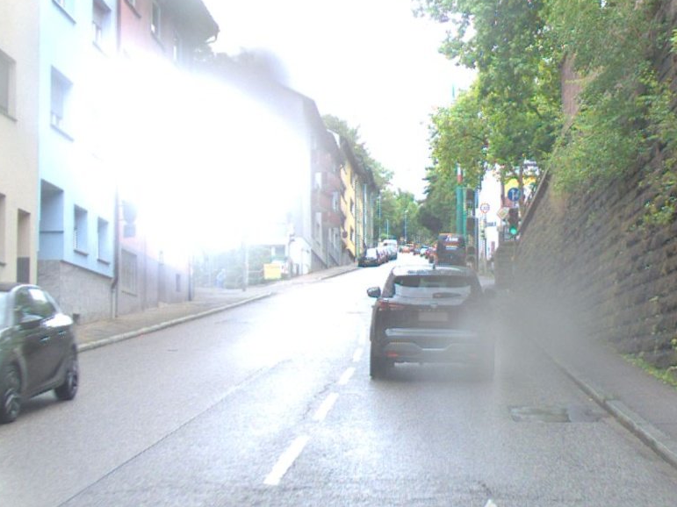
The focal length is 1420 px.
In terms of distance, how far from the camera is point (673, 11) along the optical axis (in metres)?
25.5

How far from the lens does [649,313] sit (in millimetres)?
21867

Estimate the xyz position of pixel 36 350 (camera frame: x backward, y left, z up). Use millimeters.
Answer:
(-15548, 3224, -993)

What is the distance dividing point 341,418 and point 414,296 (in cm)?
464

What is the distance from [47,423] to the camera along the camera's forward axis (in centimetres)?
1512

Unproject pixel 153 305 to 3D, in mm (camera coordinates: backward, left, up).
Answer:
(-44229, 5663, -1529)

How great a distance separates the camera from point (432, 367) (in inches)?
773

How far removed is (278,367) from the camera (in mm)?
22397

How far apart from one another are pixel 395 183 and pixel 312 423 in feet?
18.7

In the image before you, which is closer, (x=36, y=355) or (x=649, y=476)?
(x=649, y=476)

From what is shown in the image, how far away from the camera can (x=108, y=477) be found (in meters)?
10.8

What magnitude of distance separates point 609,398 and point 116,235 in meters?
23.7

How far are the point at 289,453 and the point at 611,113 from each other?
51.6 feet

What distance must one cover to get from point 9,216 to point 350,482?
1970cm

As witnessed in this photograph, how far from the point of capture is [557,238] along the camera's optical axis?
40.0 meters

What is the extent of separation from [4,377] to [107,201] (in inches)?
888

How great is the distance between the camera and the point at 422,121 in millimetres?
64710

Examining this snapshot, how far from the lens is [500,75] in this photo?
1758 inches

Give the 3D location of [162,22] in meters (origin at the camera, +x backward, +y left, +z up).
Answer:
(-47.09, 5.70, 7.18)
